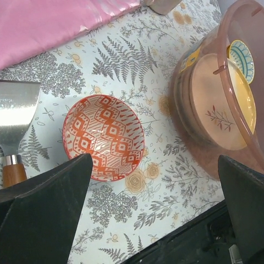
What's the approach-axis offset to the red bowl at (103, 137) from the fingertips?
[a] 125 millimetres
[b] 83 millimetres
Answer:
[a]
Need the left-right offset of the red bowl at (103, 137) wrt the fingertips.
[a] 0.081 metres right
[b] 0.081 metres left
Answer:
[b]
